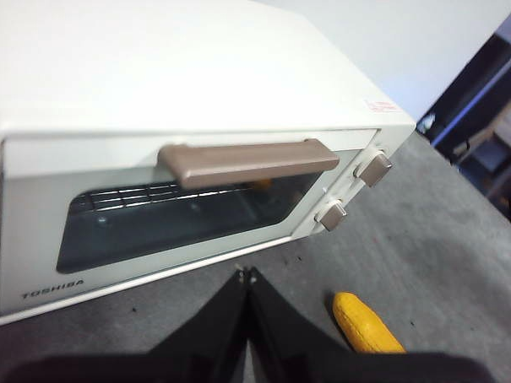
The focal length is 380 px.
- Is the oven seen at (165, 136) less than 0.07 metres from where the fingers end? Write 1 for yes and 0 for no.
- 0
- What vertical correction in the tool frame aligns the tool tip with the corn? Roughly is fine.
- 0.19 metres down
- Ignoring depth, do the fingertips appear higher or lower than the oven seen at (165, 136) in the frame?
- Lower
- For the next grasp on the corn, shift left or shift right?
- Right
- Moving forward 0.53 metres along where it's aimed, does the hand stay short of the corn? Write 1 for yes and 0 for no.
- 0
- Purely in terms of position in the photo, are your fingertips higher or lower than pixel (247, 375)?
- Higher
